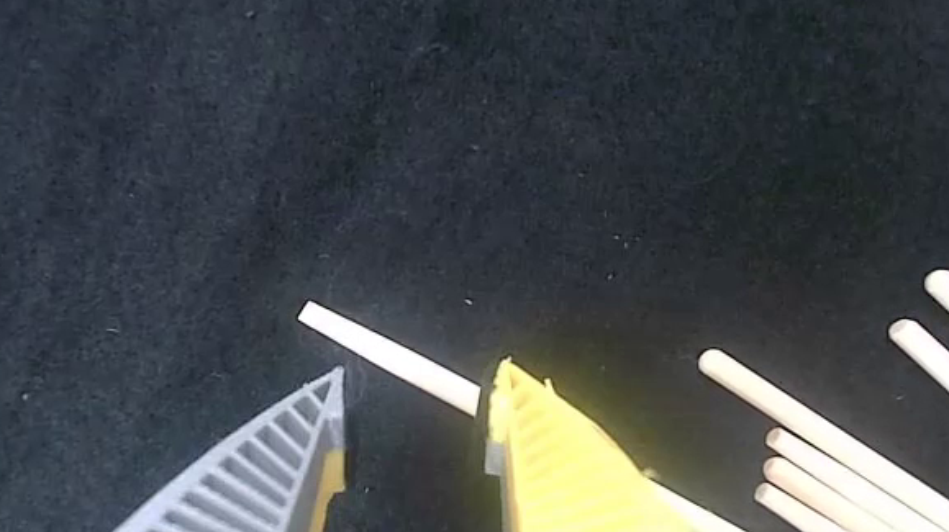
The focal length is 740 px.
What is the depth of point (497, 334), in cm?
15.2
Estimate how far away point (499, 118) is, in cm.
15.2
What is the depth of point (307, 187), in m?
0.150
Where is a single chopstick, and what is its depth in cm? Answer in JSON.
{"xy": [367, 342], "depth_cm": 15.0}
